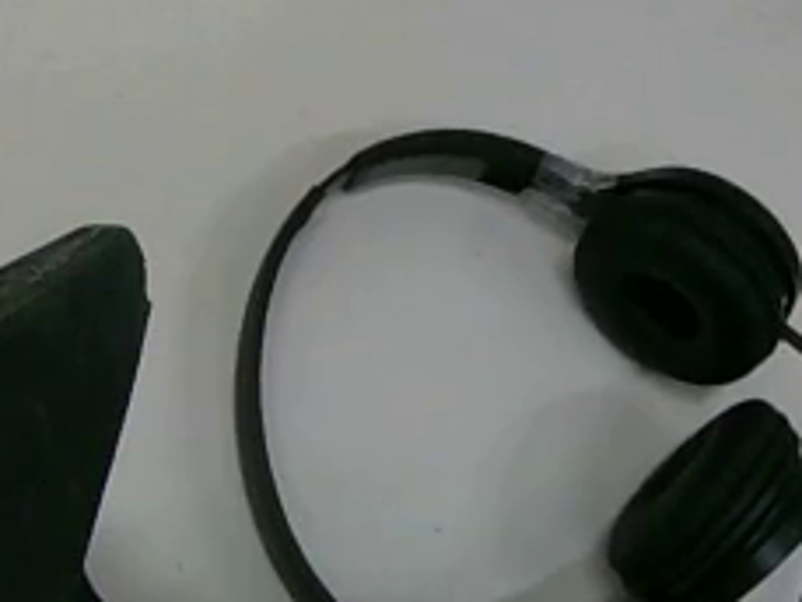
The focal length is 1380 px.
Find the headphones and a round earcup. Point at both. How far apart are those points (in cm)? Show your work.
Headphones: at (684, 267), depth ≈ 41.4 cm
Round earcup: at (740, 495), depth ≈ 38.5 cm
Offset across the image ≈ 6.2 cm
Depth offset = 41.4 - 38.5 = 2.9 cm
Total distance = √(offset across the image² + depth offset²) = √(6.2² + 2.9²) = 6.8 cm
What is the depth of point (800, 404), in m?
0.477
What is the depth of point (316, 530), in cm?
38.6
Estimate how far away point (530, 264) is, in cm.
45.0
